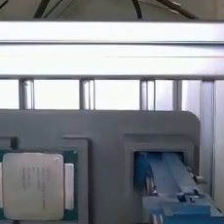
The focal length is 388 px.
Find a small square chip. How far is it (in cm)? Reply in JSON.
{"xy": [33, 186], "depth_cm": 23.7}
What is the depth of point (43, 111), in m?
0.246
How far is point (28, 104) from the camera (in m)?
0.257
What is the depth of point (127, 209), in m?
0.245
